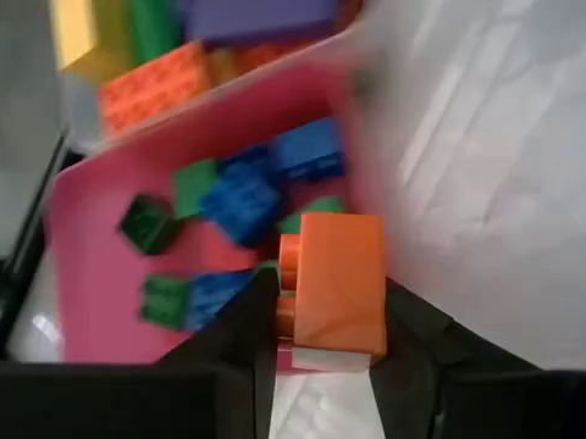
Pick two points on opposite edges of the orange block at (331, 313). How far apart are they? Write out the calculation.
True span ≈ 3.7 cm
Edge pixels: (331, 212), (331, 371)
Apparent span = 371 − 212 = 159 px
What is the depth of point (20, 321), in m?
0.343
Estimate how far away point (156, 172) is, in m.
0.241
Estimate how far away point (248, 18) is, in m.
0.187
